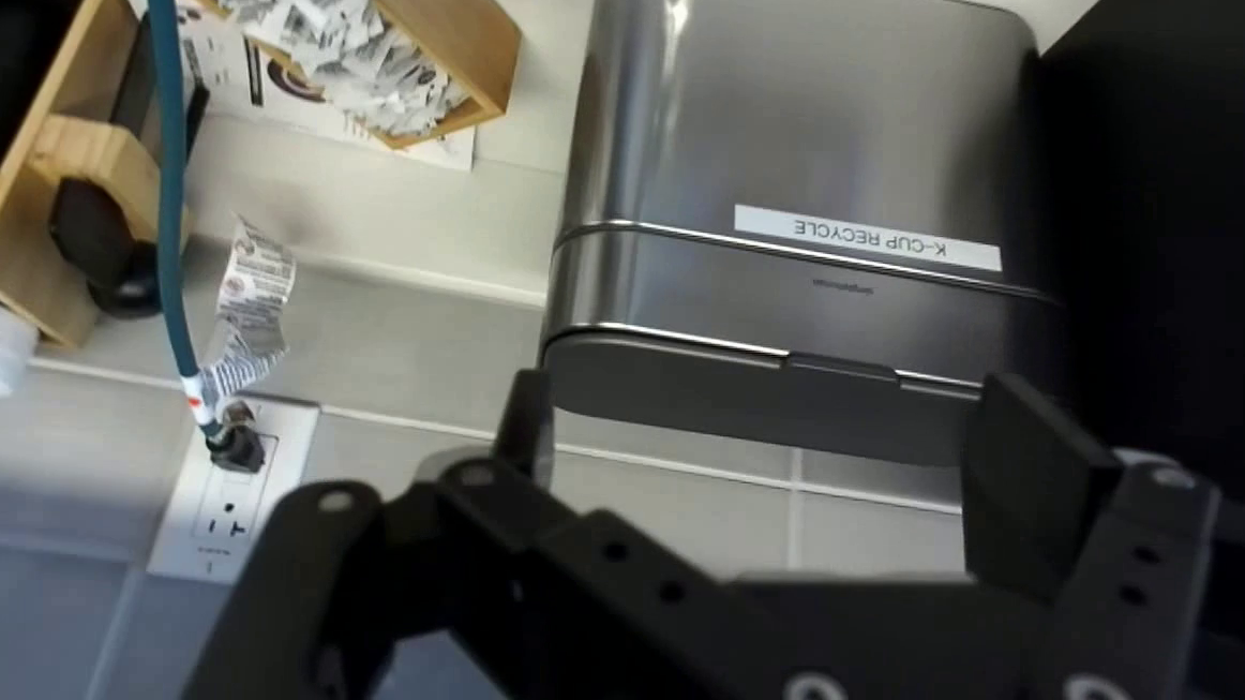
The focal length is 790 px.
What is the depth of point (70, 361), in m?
0.498
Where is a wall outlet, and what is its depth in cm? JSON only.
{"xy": [225, 500], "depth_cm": 48.0}
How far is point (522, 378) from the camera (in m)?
0.152
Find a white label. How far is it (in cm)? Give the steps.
Position in the image: (759, 221)
Edges: (735, 217), (1000, 259)
Size in the image = sqrt((1000 - 735)^2 + (259 - 217)^2) = 268 px
Real size: about 11.9 cm
Distance from the camera = focal length * real size / size in the image = 790 * 11.9 / 268 = 35.1 cm
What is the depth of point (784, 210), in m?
0.339
